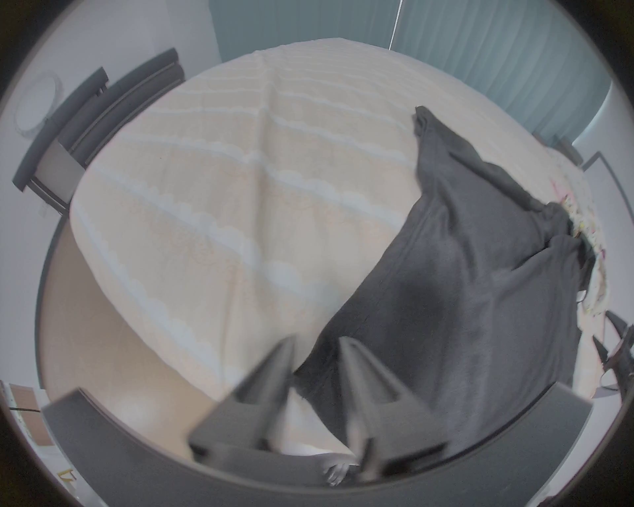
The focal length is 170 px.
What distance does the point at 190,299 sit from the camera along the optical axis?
0.329 feet

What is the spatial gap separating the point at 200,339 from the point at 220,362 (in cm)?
2.1

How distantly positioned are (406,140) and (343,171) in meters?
0.104

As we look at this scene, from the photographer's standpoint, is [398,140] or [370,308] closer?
[370,308]

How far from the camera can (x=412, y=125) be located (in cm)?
17.7

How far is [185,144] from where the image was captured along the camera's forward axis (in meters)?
0.150

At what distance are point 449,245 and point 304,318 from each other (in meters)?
0.125

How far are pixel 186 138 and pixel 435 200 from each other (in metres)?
0.284

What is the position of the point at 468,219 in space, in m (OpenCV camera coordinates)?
(0.140, -0.031, 0.124)

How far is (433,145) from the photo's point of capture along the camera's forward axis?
15.4cm

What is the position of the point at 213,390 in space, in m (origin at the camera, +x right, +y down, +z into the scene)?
(-0.072, 0.096, 0.088)

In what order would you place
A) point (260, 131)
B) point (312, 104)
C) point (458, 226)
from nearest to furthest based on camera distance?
1. point (458, 226)
2. point (260, 131)
3. point (312, 104)

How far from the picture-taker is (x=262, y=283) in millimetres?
106

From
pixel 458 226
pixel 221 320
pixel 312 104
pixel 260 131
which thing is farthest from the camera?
pixel 312 104

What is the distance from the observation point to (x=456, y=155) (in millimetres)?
157

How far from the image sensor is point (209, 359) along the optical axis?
91 millimetres

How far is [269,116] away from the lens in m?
0.164

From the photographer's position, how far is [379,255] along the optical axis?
11.6 cm

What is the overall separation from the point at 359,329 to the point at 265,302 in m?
0.059

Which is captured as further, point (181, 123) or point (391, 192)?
point (181, 123)

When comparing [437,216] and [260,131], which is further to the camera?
[260,131]

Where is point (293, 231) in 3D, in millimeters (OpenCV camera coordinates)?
(-16, -15, 119)

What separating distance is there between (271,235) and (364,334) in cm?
8.9
